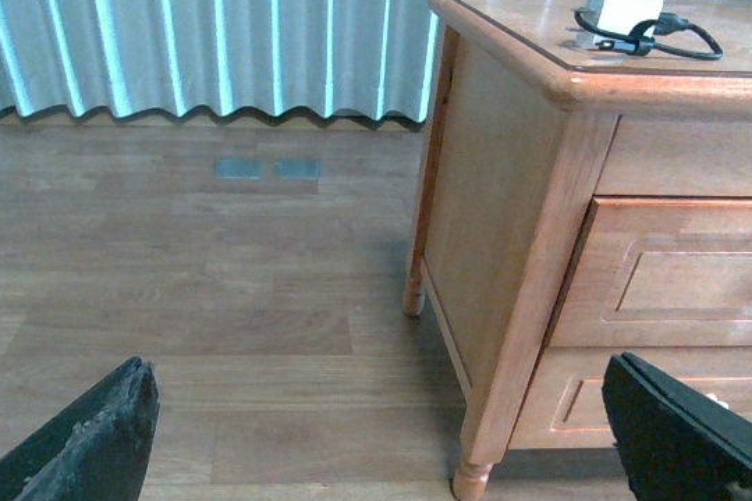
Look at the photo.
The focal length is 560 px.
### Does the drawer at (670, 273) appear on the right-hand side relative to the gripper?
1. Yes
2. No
1

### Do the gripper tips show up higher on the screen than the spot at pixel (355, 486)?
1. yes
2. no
1

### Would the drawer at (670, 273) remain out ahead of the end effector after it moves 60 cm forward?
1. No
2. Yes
1

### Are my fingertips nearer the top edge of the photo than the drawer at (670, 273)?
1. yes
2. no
2

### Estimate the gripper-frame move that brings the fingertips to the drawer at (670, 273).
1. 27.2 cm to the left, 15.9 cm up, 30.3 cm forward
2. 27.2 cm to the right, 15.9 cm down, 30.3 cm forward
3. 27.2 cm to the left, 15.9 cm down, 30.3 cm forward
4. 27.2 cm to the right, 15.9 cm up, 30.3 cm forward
2

